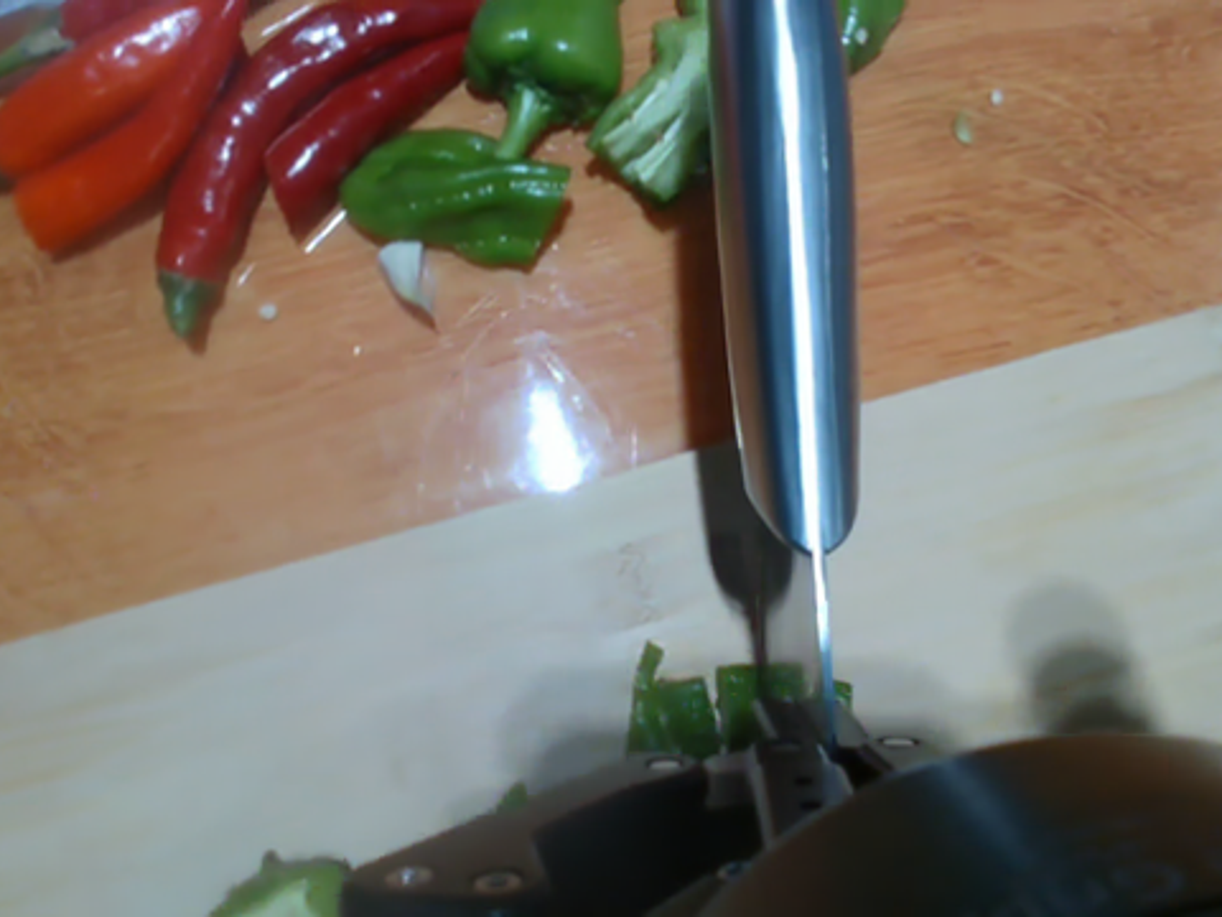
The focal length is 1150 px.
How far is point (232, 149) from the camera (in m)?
0.276
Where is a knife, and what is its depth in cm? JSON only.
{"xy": [777, 77], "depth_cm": 20.0}
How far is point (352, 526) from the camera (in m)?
0.281
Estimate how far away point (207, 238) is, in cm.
27.5
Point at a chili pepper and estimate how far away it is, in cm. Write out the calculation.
Position in the image: (546, 42)
Edges: (469, 78), (619, 78)
Size in the image = 619 - 469 = 150 px
Real size ≈ 3.7 cm
Distance from the camera = focal length × real size / size in the image = 1150 × 3.7 / 150 = 28.4 cm
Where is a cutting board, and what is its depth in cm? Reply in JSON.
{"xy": [309, 709], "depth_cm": 25.9}
